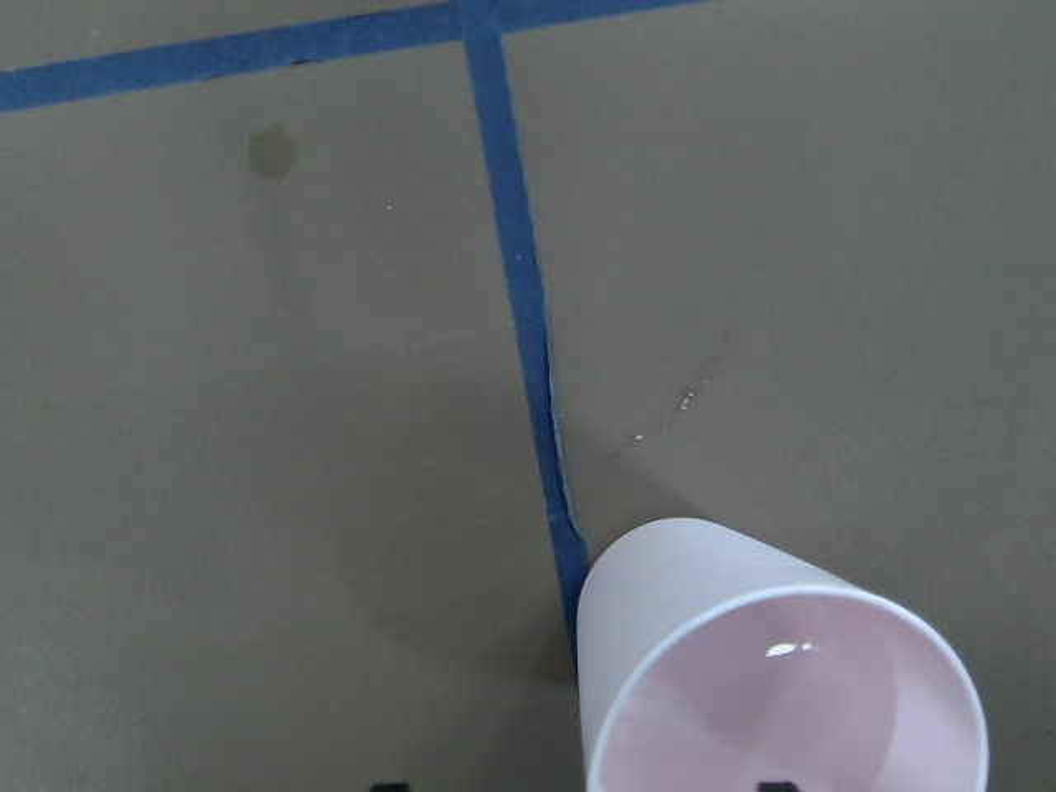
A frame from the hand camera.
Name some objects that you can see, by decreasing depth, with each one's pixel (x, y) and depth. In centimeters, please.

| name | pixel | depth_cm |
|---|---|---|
| blue tape | [480, 23] | 20.3 |
| blue tape | [86, 78] | 19.7 |

